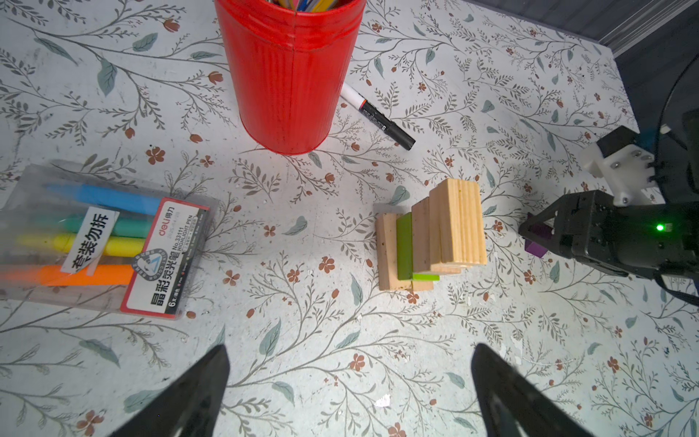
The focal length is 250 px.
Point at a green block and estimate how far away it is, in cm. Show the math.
Position in the image: (404, 223)
Endpoints: (404, 215), (405, 279)
Size in the image = √((405 − 404)² + (279 − 215)²) = 64 px
True size ≈ 5.9 cm
Distance = focal length × true size ÷ size in the image = 250 × 5.9 ÷ 64 = 23.0 cm
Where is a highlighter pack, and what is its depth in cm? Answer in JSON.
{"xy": [100, 243], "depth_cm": 19.8}
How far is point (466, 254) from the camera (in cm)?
17.5
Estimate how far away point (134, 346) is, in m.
0.203
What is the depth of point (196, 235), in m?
0.220
